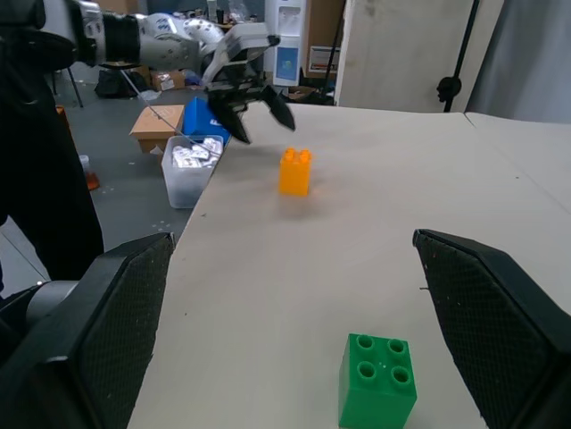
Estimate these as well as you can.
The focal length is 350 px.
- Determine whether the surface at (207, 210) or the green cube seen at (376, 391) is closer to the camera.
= green cube seen at (376, 391)
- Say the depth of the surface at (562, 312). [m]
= 0.061
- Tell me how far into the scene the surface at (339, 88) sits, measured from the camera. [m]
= 1.242
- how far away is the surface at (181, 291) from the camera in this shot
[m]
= 0.253
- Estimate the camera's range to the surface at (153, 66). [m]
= 0.432
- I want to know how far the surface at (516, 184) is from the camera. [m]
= 0.417
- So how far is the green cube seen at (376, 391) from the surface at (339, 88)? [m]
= 1.213
